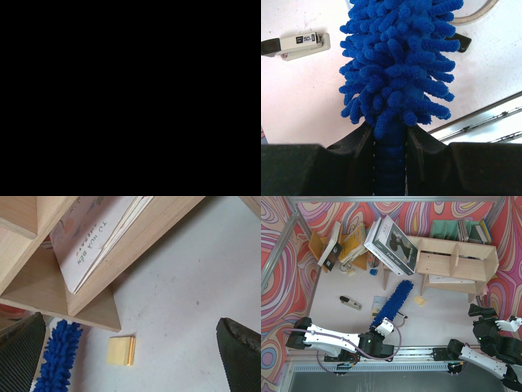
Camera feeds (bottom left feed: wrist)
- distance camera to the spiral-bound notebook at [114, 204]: 41.7 centimeters
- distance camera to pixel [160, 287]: 50.2 centimeters
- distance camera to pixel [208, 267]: 43.8 centimeters
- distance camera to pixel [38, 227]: 32.5 centimeters
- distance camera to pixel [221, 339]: 14.7 centimeters
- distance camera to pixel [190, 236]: 48.2 centimeters
